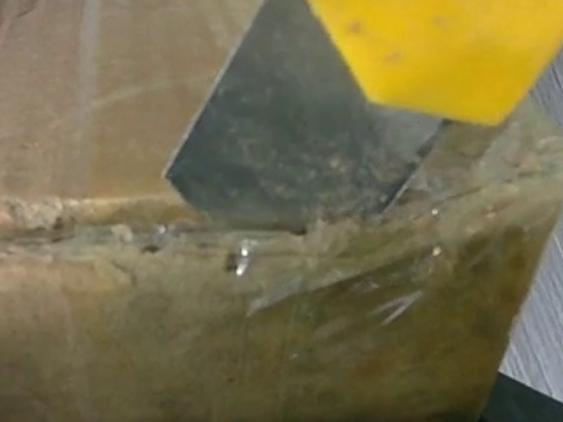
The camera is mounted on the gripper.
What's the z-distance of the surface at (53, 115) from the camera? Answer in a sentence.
I'd estimate 7.4 cm.

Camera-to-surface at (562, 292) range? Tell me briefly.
Roughly 28.7 cm from the viewpoint.

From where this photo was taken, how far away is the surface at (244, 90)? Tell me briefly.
7.6 cm from the camera.

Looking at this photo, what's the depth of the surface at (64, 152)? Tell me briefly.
Roughly 7.0 cm.

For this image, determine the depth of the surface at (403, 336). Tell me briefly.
7.9 cm from the camera.

